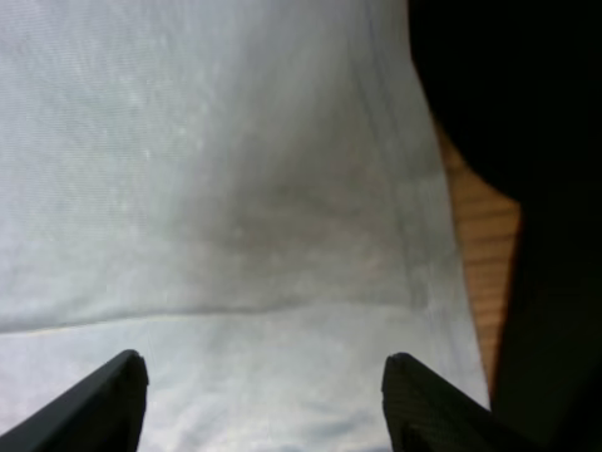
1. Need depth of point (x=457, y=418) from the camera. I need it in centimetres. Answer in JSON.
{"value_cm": 6.5}
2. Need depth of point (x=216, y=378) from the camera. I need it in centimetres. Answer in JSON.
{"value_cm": 19.3}
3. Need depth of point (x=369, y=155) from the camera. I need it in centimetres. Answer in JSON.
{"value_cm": 12.8}
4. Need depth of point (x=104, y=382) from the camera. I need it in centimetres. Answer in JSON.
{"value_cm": 7.1}
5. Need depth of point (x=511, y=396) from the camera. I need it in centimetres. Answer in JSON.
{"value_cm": 17.3}
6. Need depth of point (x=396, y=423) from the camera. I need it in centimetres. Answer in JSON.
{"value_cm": 8.9}
